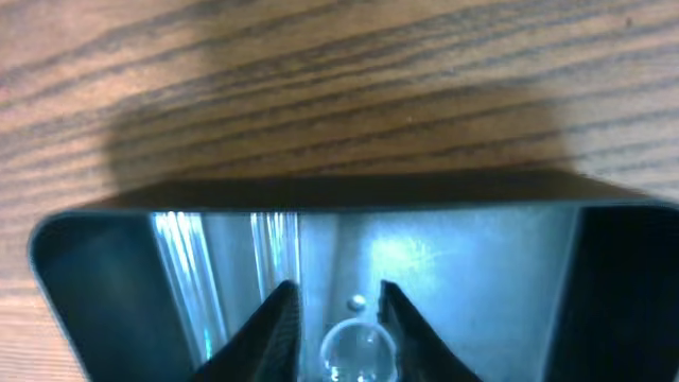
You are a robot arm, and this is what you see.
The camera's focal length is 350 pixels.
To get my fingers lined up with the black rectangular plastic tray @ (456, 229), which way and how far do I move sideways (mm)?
Right: 42 mm
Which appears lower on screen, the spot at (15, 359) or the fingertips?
The spot at (15, 359)
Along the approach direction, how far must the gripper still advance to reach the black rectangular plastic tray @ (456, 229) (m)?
0.040 m
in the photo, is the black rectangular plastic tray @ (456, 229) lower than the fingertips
No
